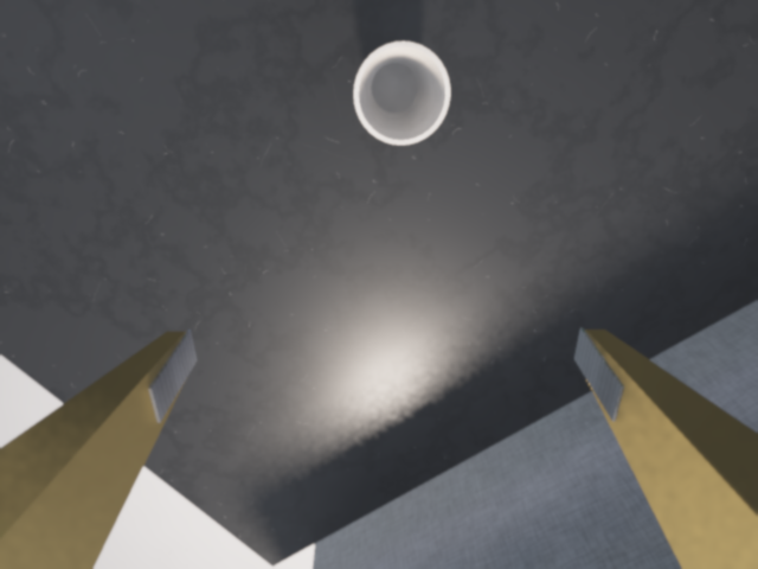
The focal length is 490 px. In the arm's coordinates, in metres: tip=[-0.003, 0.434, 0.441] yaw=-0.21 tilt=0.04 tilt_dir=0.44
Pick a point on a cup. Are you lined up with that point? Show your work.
Cup: pixel (402, 93)
Going straight down, the gripper lands at: (370, 126)
Gap right in the image ≈ 0.029 m
Gap up in the image ≈ 0.029 m
Image right, in the arm's axes = (cos(yaw), sin(yaw)) = (cos(-0.21), sin(-0.21)) = (0.978, -0.208)
Image up, in the arm's axes = (-sin(yaw), cos(yaw)) = (0.208, 0.978)
Move = gap right × image right + gap up × image up = 0.029 × (0.978, -0.208) + 0.029 × (0.208, 0.978) = (0.034, 0.022) m
Target = tip + move = (-0.003, 0.434) + (0.034, 0.022) = (0.031, 0.456) m
Length of the move = √(0.034² + 0.022²) = 0.040 m
Lined up (within 0.02 m)? 0.040 ≥ 0.02, so no
